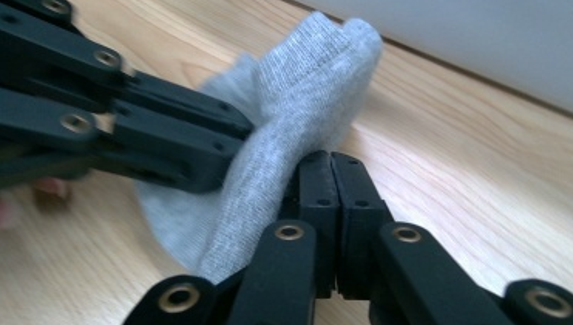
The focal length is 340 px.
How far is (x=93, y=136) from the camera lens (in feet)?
0.286

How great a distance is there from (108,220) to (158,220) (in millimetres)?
38

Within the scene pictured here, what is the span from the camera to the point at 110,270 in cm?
12.0

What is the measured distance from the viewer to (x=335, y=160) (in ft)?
0.314

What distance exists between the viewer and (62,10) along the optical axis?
0.352 feet

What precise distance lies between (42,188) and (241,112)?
98 mm

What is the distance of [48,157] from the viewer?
83mm

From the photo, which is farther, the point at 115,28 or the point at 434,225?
the point at 115,28

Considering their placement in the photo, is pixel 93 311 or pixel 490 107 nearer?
pixel 93 311

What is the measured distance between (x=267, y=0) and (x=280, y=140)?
13.1 centimetres

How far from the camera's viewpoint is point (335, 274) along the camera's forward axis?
7.8 centimetres

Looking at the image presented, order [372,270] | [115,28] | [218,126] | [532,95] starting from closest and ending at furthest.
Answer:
[372,270], [218,126], [532,95], [115,28]

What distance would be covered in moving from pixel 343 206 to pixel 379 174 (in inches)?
2.21

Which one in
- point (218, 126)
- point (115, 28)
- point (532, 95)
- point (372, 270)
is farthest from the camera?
point (115, 28)

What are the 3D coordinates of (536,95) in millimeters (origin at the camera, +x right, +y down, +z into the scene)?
(99, -27, 128)

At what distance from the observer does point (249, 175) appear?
0.085 metres

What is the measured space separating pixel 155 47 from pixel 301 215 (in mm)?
146

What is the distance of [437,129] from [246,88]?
0.078 m

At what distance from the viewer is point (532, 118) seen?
0.425 feet

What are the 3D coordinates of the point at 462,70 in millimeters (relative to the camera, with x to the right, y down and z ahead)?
(78, -41, 146)

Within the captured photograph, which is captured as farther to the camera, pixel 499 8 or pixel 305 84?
pixel 499 8

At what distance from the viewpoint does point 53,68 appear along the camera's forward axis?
0.100 meters

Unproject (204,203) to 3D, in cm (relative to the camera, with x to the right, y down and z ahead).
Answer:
(-2.4, 1.2, 10.1)
